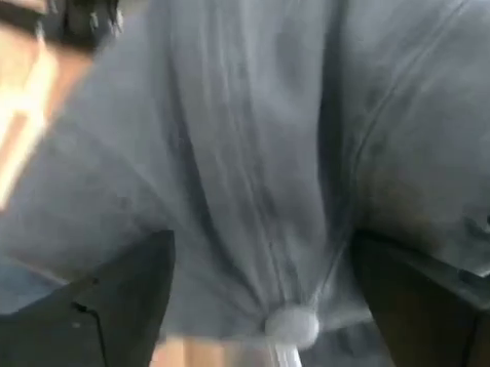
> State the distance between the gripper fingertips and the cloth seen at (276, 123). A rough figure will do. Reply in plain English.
Straight-line range from the fingertips to the cloth seen at (276, 123): 4cm.
